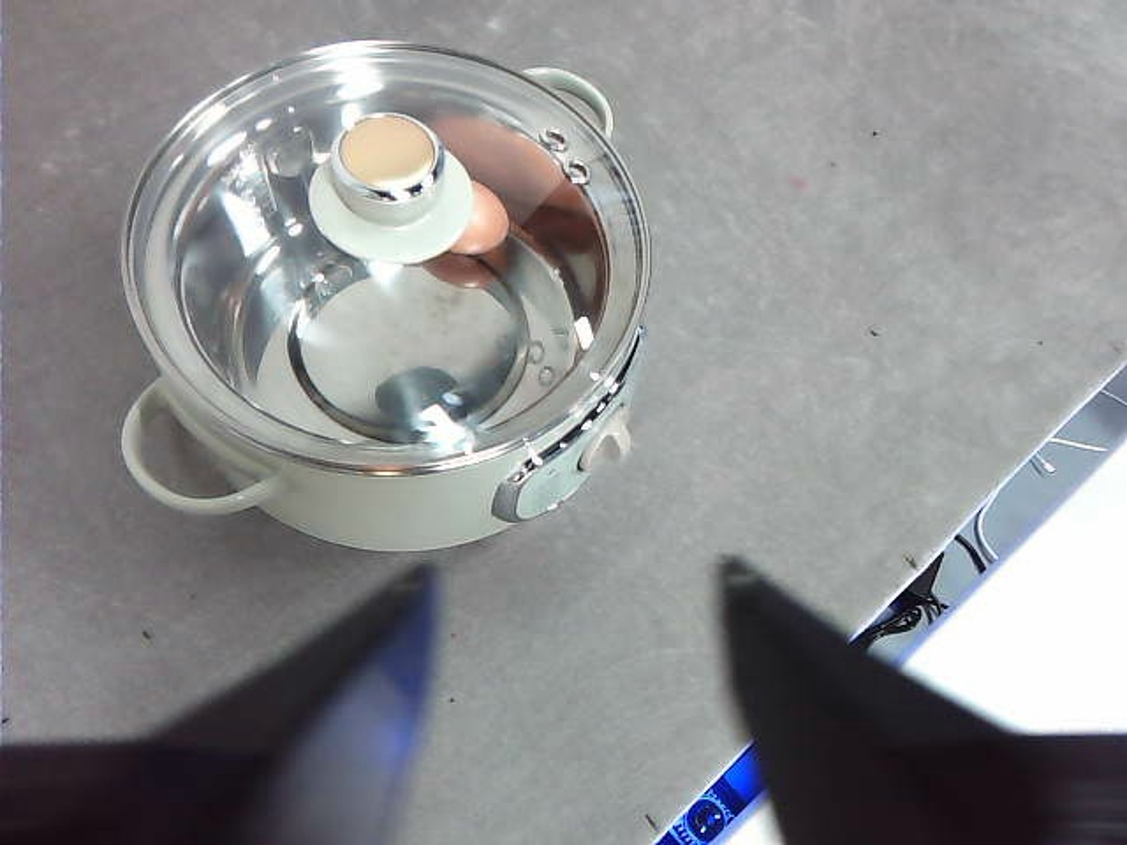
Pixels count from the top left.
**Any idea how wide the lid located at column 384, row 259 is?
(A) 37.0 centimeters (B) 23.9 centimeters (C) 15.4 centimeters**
(B) 23.9 centimeters

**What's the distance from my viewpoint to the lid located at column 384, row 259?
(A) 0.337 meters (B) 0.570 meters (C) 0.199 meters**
(A) 0.337 meters

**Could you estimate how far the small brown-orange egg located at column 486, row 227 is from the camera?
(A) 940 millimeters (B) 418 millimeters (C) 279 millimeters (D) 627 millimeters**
(B) 418 millimeters

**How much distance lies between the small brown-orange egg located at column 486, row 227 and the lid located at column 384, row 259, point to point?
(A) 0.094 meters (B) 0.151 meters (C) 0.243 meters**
(A) 0.094 meters

